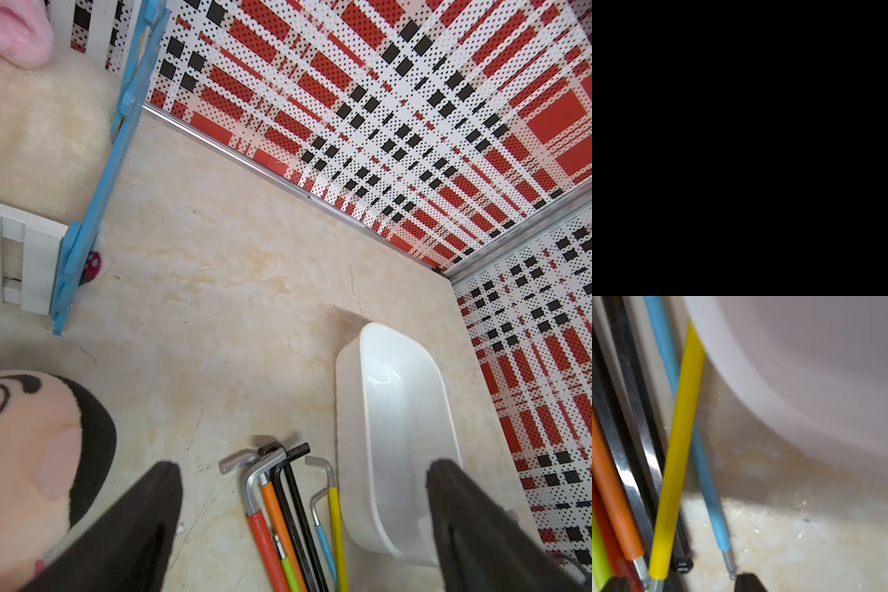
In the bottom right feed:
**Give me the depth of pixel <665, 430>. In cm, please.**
12.9 centimetres.

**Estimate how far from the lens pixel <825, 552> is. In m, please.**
0.152 metres.

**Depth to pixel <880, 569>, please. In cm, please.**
15.6 centimetres.

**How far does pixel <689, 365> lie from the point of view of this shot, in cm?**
11.3 centimetres.

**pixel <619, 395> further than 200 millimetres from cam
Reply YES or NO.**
NO.

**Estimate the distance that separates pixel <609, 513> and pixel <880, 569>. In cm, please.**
12.8 centimetres.

